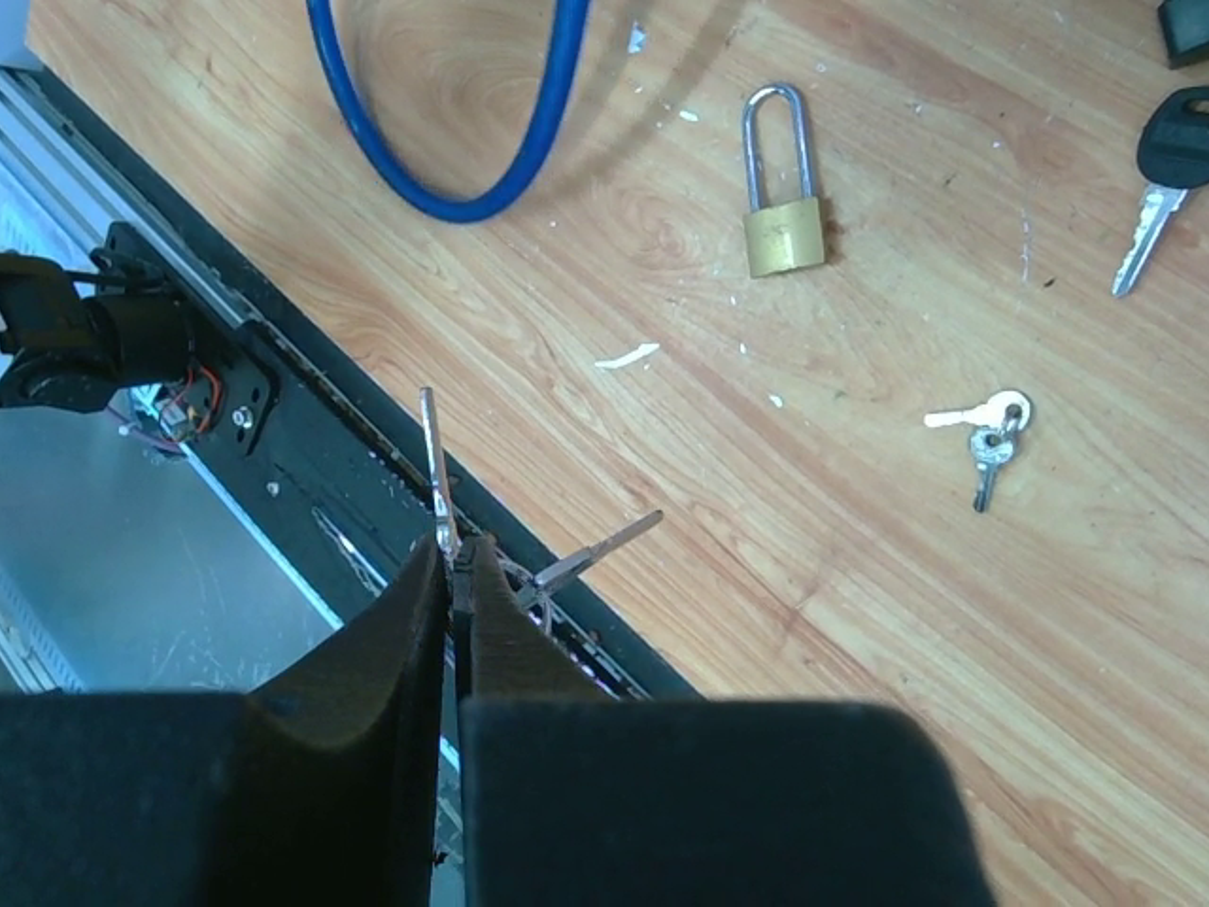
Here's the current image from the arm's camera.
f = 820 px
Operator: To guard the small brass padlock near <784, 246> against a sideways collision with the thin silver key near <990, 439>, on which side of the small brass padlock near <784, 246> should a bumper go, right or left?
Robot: right
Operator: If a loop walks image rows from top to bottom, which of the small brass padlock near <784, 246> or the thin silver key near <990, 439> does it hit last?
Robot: the thin silver key
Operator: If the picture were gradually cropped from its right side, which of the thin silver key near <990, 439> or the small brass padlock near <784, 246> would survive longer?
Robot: the small brass padlock
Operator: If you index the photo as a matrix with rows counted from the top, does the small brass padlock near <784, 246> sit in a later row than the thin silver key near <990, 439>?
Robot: no
